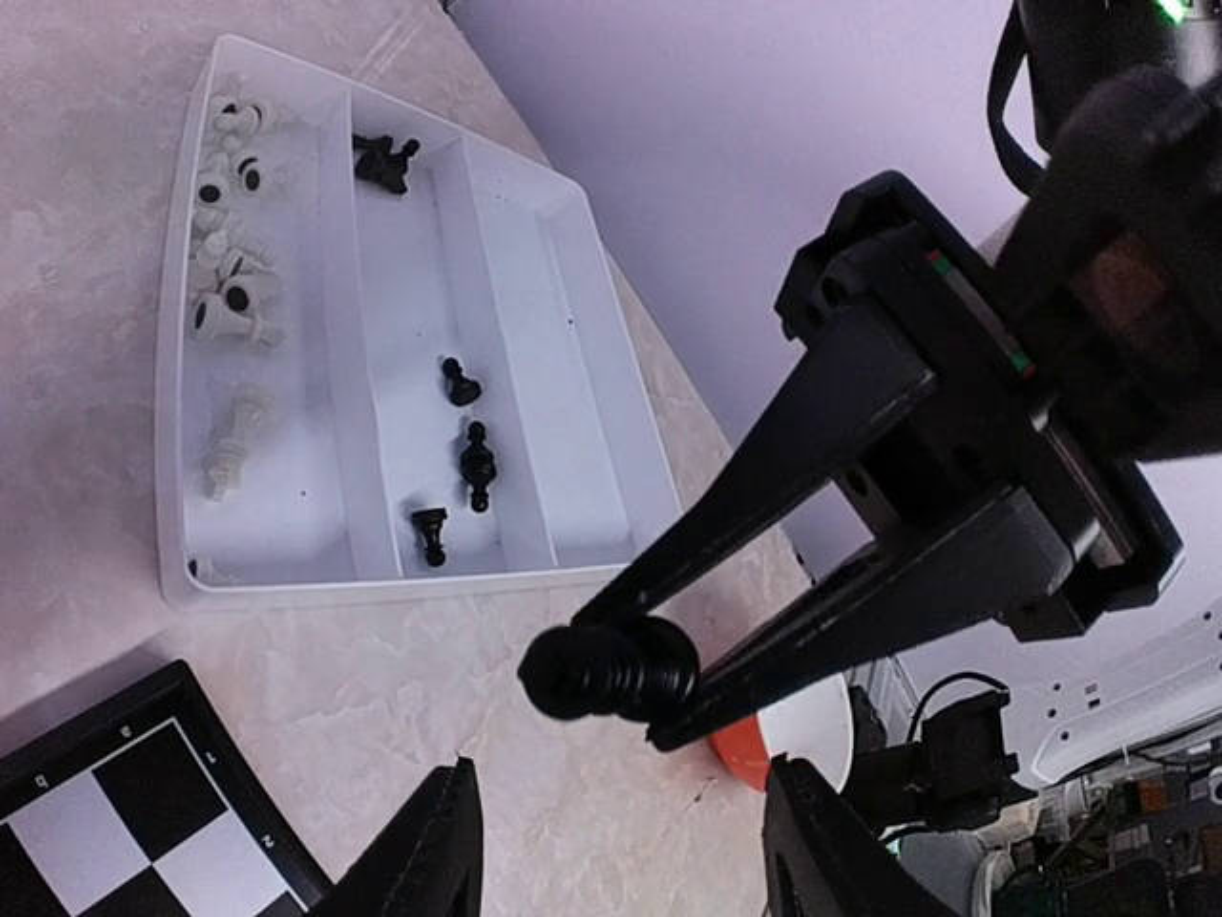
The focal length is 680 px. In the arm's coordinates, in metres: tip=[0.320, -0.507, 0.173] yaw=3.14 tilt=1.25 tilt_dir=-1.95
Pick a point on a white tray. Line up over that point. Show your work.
White tray: at (478, 268)
Spot straight below the gripper: (279, 810)
Gap right in the image ~ 0.037 m
Gap up in the image ~ 0.273 m
Image right, in the arm's axes = (cos(yaw), sin(yaw)) = (cos(3.14), sin(3.14)) = (-1.000, 0.002)
Image up, in the arm's axes = (-sin(yaw), cos(yaw)) = (-0.002, -1.000)
Move = gap right * image right + gap up * image up = 0.037 * (-1.000, 0.002) + 0.273 * (-0.002, -1.000) = (-0.038, -0.273) m
Target = tip + move = (0.320, -0.507) + (-0.038, -0.273) = (0.282, -0.780) m
Length of the move = sqrt((-0.038)**2 + (-0.273)**2) = 0.276 m
Already lined up (within 0.02 m)? 0.276 >= 0.02, so no
